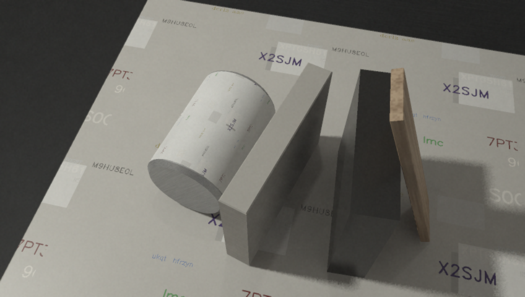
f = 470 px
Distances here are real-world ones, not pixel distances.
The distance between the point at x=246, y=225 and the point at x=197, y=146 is 8.3 cm.
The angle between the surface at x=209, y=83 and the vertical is 56 degrees.
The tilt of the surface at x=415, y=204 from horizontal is 90 degrees.
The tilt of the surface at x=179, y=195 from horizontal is 90 degrees.
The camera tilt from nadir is 32 degrees.
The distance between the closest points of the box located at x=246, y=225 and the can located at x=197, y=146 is 1.4 cm.
